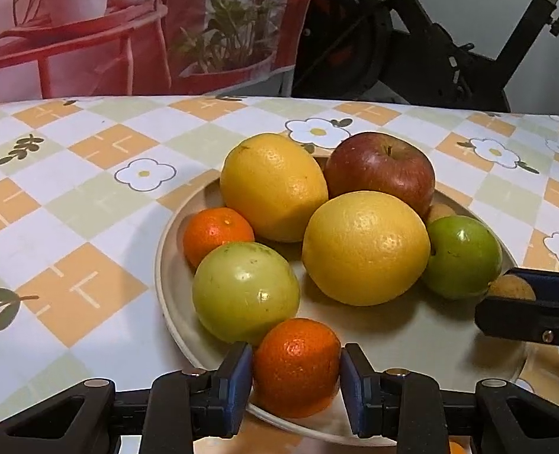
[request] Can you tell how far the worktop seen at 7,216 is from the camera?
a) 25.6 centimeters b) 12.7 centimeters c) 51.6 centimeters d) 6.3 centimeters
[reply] a
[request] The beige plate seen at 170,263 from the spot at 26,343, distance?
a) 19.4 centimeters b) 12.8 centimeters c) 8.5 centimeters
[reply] c
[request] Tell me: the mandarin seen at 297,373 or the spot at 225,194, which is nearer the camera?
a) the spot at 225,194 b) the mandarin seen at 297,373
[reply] b
